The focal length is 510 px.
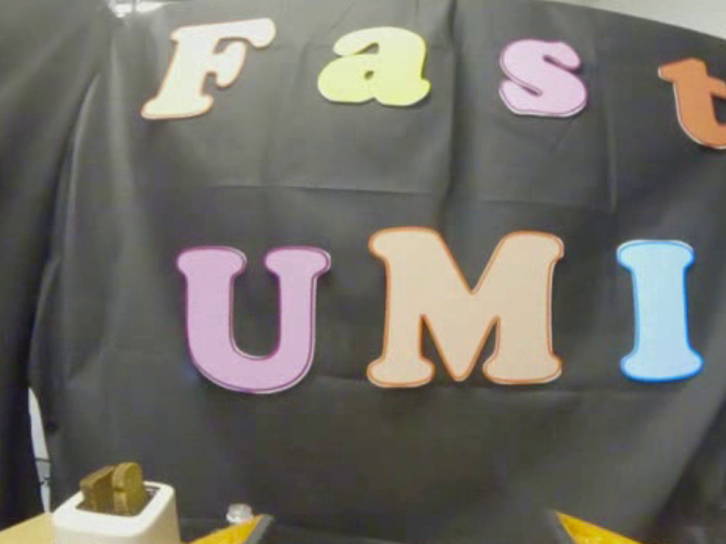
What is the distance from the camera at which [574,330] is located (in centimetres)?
88.9

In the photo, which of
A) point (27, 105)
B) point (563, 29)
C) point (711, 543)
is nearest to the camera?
point (711, 543)

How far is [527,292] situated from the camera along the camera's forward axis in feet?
3.002

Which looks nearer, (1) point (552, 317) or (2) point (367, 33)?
(1) point (552, 317)

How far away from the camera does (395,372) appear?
2.978 ft

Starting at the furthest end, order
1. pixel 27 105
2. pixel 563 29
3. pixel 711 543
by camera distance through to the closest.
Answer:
pixel 563 29
pixel 27 105
pixel 711 543

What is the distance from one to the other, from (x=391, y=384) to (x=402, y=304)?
16.8cm

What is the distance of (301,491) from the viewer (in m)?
0.876

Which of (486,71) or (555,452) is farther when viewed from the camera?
(486,71)

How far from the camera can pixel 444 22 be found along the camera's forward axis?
3.528 feet

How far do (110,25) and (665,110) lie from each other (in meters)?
1.427

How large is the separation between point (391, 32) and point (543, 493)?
3.845 ft

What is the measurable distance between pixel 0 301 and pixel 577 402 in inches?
47.08

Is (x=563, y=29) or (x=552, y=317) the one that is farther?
(x=563, y=29)

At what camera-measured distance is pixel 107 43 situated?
3.713 feet

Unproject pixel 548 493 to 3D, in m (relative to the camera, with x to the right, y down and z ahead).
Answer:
(0.333, 0.459, 0.811)

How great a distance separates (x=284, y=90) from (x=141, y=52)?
0.440 meters

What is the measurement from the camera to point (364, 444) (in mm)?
882

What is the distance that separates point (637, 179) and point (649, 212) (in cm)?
8.5

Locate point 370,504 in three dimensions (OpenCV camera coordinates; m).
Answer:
(0.006, 0.486, 0.855)

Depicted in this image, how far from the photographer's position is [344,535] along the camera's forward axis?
847 millimetres

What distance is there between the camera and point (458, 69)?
1.044m

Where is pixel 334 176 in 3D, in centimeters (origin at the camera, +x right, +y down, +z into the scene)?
(-5.8, -21.8, 100.6)
